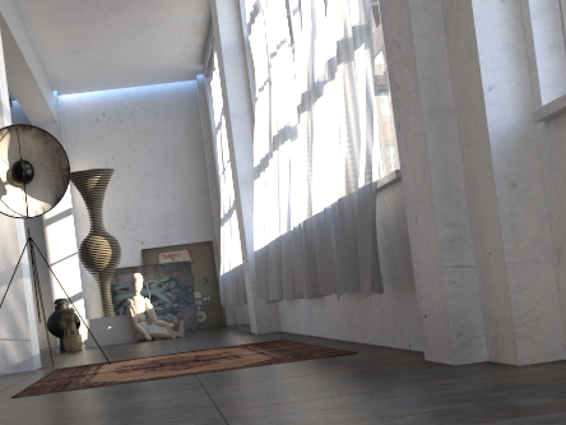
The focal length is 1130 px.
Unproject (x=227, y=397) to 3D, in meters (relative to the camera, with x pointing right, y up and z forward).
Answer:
(-0.20, -0.68, 4.10)

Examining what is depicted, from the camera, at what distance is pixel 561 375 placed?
342 centimetres

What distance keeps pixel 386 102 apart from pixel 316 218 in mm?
1059

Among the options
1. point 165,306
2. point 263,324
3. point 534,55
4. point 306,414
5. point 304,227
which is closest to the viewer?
point 306,414

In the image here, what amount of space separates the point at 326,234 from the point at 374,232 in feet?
2.25

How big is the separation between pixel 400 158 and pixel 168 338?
944 centimetres

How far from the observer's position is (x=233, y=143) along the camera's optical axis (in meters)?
11.5

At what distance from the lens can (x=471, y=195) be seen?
431cm

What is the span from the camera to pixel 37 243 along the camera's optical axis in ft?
58.6

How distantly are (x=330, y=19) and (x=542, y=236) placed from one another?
8.80ft

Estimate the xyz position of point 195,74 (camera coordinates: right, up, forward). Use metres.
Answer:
(-1.38, 2.15, 17.83)

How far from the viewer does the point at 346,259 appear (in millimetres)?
5685

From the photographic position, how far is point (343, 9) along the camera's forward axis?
581cm

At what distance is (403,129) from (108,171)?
34.5 ft

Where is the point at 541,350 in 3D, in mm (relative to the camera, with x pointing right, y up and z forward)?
(899, -482, 3973)

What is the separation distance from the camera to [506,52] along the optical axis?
4.05 metres

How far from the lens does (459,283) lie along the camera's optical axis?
14.2ft

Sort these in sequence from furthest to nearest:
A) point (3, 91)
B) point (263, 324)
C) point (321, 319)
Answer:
point (263, 324) > point (3, 91) > point (321, 319)

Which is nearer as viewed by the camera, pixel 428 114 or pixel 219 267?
pixel 428 114

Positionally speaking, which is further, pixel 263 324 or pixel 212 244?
pixel 212 244

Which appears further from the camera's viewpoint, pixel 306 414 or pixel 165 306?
pixel 165 306

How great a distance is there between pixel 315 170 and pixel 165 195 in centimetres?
1149

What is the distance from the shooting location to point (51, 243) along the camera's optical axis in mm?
17528
